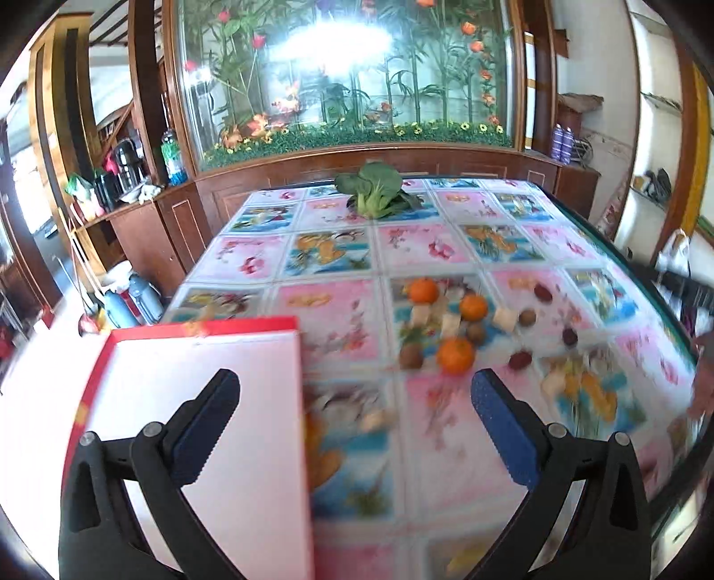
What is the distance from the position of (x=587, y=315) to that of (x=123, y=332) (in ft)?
1.983

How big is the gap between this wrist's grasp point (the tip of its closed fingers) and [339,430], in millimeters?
109

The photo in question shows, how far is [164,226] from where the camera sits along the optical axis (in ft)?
3.818

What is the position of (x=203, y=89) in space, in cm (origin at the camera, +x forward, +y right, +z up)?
(93.9, -76.4, 104.0)

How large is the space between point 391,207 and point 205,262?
34.1cm

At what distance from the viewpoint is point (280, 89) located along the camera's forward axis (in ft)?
3.318

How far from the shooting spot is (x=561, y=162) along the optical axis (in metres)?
1.071

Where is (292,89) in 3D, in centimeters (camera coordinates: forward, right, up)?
(102.1, -29.6, 97.5)

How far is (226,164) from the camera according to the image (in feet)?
3.928

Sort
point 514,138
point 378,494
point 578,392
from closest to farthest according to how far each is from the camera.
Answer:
point 378,494 < point 578,392 < point 514,138

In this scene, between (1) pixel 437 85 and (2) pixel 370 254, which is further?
(1) pixel 437 85

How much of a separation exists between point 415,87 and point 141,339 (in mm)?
1465

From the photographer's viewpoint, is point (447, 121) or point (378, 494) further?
point (447, 121)

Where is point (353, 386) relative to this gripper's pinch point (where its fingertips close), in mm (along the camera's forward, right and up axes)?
(110, -1, -49)

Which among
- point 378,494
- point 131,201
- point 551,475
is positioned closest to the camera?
point 551,475

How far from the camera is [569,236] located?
42.2 cm

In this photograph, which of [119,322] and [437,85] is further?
[119,322]

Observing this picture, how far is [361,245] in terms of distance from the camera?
423mm

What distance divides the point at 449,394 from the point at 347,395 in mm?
91

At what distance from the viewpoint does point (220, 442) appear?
18.9 cm

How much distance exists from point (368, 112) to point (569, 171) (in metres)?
1.153

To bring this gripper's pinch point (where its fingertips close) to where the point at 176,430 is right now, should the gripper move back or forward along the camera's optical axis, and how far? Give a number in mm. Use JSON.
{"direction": "back", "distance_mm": 68}

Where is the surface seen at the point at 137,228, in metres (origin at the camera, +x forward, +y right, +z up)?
(1.132, -1.191, 0.363)

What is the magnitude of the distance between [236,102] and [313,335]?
1.346 m

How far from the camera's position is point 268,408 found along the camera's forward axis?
8.63 inches

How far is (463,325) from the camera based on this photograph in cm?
27.7

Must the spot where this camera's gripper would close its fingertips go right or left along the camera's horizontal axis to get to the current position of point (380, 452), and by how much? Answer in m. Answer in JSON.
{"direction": "right", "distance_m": 0.021}
